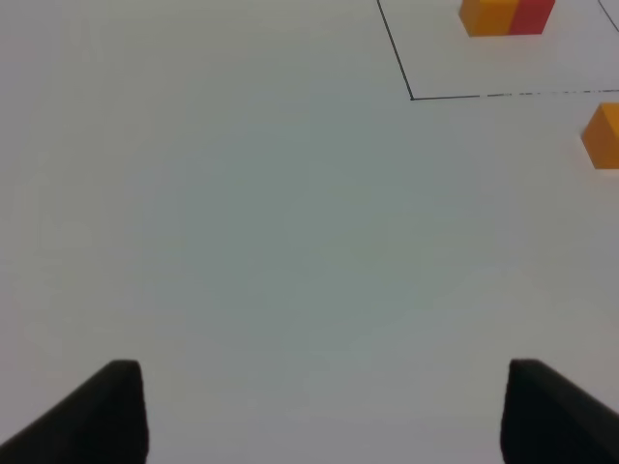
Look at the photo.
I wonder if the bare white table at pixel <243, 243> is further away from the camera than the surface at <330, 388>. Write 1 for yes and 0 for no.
1
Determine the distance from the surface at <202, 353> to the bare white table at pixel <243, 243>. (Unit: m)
About 0.086 m, straight-line.
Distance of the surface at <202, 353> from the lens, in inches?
The depth is 14.0 in.
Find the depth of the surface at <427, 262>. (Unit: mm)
Somewhere near 411 mm.
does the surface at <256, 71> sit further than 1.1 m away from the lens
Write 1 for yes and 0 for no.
0
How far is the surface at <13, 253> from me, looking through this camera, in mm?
About 390 mm.
